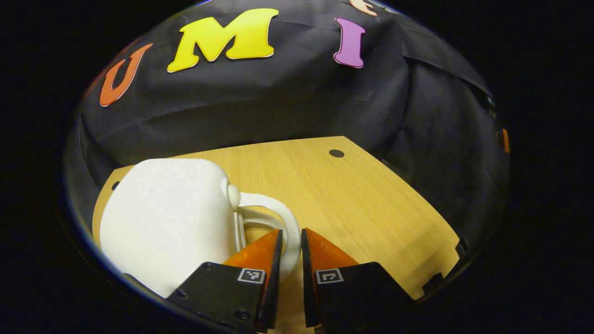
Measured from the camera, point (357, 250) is 201 mm away.
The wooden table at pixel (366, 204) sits 294 mm from the camera.
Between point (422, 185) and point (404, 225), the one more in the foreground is point (404, 225).
